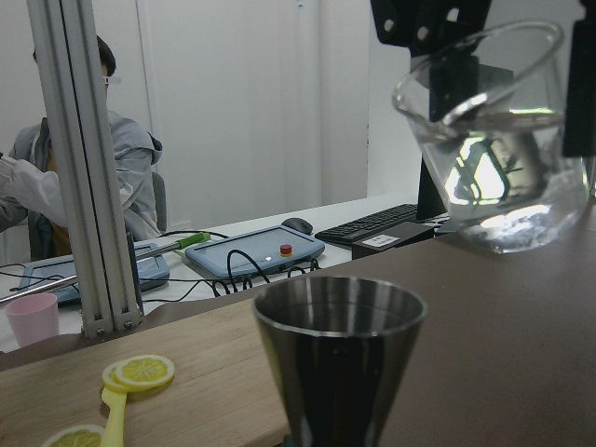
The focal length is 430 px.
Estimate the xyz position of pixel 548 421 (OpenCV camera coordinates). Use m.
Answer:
(0.224, 0.175, 0.386)

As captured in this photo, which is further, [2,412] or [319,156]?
[319,156]

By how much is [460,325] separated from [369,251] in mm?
404

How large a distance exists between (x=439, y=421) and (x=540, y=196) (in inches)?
12.20

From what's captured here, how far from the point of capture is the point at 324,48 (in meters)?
2.457

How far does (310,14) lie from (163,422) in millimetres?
2458

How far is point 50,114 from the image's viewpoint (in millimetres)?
470

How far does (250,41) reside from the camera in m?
2.591

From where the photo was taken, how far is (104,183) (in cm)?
51.1

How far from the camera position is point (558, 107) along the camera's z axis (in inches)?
5.41

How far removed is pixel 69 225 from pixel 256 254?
0.569 m

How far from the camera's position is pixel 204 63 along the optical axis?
2.483m

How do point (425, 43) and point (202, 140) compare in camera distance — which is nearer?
point (425, 43)

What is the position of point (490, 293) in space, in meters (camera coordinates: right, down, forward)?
(0.281, 0.100, 0.635)

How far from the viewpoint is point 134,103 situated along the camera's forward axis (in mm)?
2342

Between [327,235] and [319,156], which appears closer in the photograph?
[327,235]

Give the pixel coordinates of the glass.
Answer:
(498, 158)

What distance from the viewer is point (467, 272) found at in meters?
0.713
